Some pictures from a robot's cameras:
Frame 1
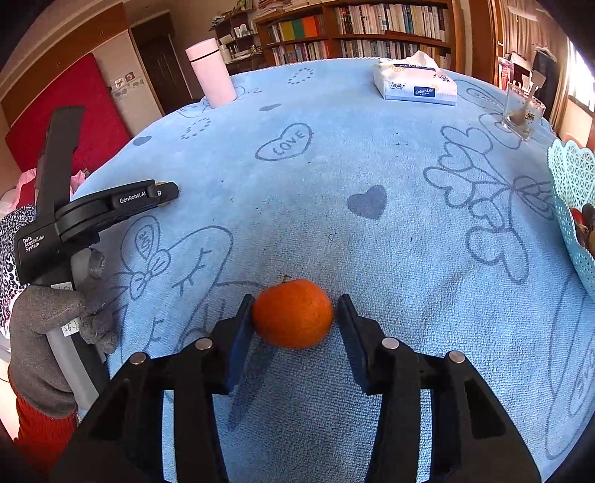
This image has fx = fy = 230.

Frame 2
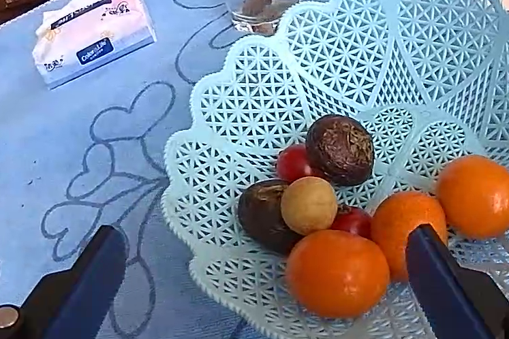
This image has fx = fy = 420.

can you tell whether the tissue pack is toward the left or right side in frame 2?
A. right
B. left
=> B. left
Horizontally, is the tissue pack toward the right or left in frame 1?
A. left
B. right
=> B. right
